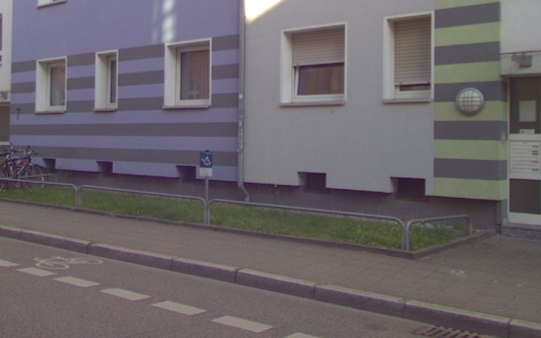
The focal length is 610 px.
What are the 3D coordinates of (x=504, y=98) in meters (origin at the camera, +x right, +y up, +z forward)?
(3.28, 1.00, 9.33)

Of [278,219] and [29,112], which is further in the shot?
[29,112]

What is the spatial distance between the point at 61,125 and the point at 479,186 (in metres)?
9.78

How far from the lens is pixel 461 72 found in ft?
31.4

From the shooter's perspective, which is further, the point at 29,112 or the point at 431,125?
the point at 29,112

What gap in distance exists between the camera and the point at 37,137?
49.9 feet

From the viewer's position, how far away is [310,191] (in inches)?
447

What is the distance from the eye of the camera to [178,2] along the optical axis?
41.1ft

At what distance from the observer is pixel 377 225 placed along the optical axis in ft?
30.2

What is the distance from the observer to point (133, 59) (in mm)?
13256

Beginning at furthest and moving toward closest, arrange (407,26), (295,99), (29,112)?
(29,112) > (295,99) > (407,26)

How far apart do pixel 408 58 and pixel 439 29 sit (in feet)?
2.45

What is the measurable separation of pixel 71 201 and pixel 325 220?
16.6 ft

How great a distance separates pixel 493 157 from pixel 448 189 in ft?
2.61

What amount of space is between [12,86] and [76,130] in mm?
2950

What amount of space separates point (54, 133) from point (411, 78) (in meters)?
8.96

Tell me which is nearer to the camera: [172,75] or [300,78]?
[300,78]

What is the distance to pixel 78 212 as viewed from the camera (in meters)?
10.9

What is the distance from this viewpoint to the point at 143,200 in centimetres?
1180

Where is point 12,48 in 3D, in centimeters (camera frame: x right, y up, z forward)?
(-703, 317, 1577)

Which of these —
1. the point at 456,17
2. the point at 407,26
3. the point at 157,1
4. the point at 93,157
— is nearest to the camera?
the point at 456,17

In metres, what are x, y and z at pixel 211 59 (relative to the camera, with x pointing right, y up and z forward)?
(-1.24, 2.24, 12.76)

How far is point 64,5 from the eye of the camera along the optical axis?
47.7 feet
